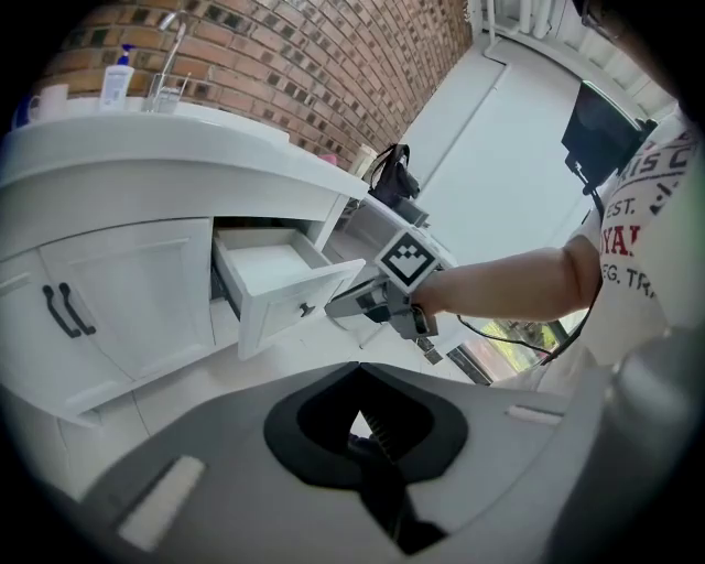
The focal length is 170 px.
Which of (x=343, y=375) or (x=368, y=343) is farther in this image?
(x=368, y=343)

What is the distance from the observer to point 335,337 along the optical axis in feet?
3.121

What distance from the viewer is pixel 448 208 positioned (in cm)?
106.9

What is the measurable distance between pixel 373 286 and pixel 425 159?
1.360 m

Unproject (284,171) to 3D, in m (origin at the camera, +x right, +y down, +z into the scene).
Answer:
(-0.121, -0.190, 0.252)

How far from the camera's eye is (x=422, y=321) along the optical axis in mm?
236

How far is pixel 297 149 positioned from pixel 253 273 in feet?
0.919

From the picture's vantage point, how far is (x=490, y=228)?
963 millimetres

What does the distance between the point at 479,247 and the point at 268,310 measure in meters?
1.328

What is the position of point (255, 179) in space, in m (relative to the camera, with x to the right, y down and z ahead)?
(-0.174, -0.176, 0.243)

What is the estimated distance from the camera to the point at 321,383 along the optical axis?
0.240 feet

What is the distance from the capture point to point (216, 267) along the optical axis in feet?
0.938

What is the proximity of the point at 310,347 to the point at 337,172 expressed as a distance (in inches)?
30.87

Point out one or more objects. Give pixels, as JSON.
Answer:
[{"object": "drawer", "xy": [280, 290]}]

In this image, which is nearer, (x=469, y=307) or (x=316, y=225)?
(x=469, y=307)

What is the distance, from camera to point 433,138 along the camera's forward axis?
3.290ft

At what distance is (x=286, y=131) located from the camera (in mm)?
573

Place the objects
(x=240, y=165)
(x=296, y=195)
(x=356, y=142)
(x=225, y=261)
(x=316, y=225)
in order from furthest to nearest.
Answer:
(x=356, y=142) > (x=316, y=225) > (x=296, y=195) > (x=225, y=261) > (x=240, y=165)
